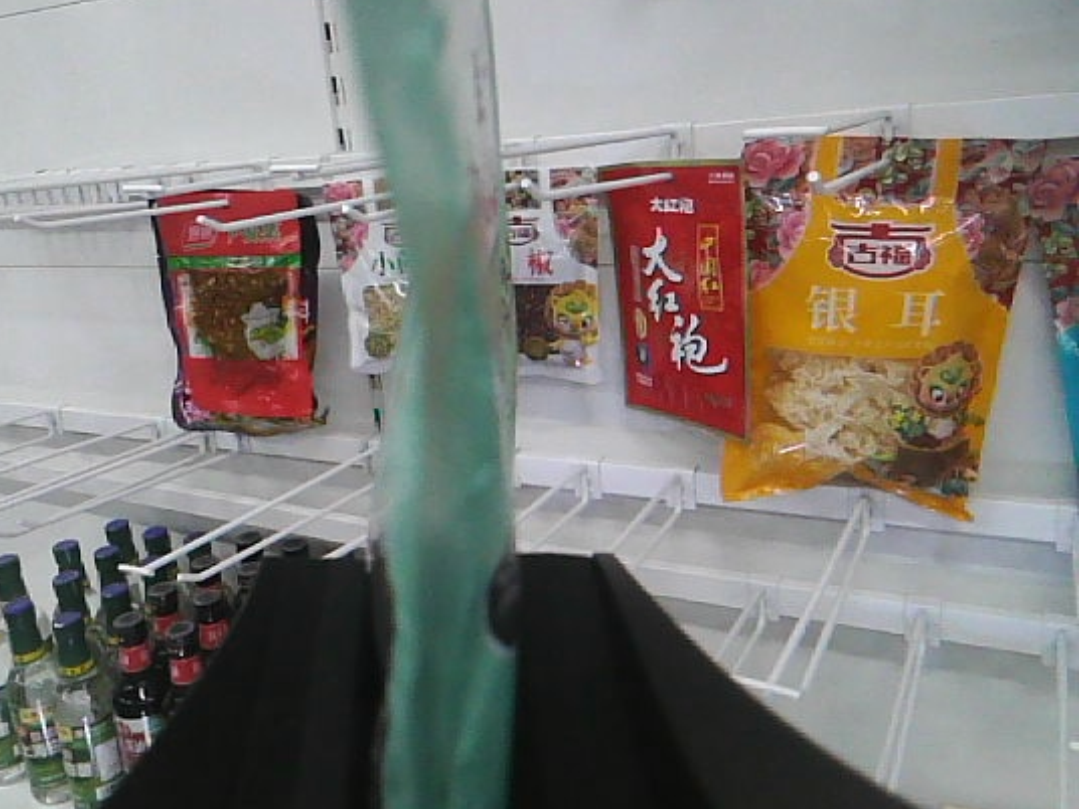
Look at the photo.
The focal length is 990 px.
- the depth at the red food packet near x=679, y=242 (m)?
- 0.761m
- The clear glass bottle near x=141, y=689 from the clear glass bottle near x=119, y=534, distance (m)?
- 0.299m
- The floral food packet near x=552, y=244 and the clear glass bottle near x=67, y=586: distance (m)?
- 0.684m
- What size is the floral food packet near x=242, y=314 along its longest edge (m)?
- 0.243m
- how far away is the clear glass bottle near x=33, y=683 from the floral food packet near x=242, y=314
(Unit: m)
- 0.460m
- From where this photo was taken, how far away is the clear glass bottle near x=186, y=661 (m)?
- 0.942m
